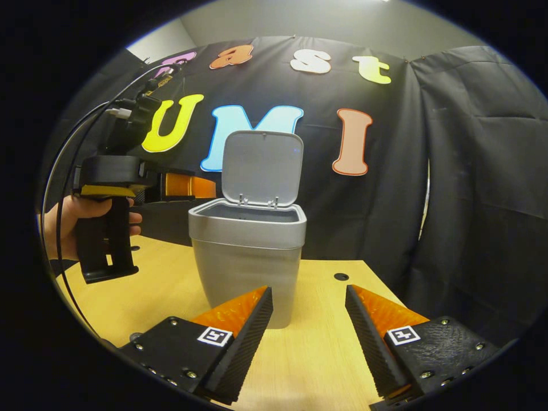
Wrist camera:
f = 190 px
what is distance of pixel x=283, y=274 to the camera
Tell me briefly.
Measured from the camera, pixel x=283, y=274 is 11.3 inches away.
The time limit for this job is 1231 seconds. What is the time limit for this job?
The time limit is 1231 seconds.
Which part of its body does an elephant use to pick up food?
Its trunk
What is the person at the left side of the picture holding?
They are holding a black hand-held gripper with an orange tip.
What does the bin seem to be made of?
It seems to be made of plastic.
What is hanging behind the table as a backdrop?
Black fabric or sheeting
